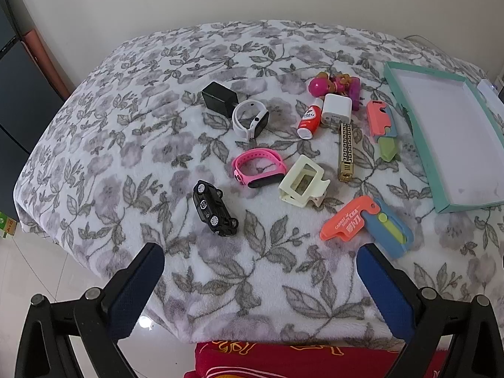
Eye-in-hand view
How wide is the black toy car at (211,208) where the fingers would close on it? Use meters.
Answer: 0.031 metres.
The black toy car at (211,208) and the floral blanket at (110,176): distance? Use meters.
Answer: 0.213 metres.
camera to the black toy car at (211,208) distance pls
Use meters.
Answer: 0.237 metres.
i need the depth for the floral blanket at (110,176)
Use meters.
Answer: 0.318 metres.
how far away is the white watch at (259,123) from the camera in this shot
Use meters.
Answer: 0.295 metres.
